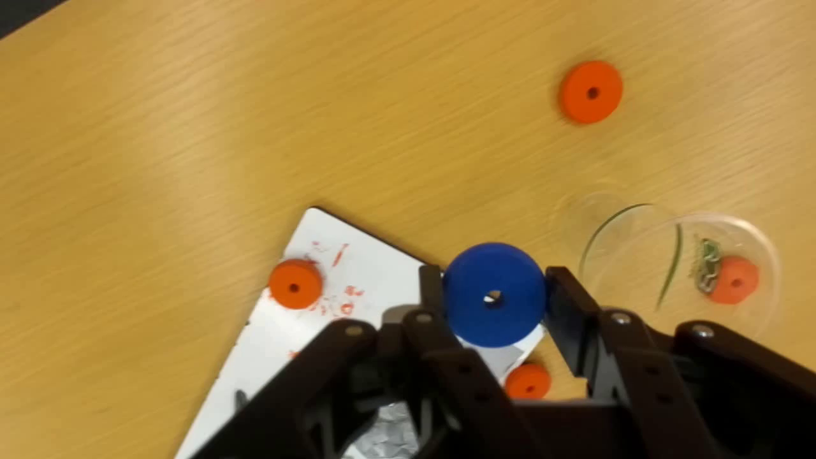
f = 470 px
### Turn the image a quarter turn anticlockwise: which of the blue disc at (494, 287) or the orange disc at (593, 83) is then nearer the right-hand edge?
the blue disc

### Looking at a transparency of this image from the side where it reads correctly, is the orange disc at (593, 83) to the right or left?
right

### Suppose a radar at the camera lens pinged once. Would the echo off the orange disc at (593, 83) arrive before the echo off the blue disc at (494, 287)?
no

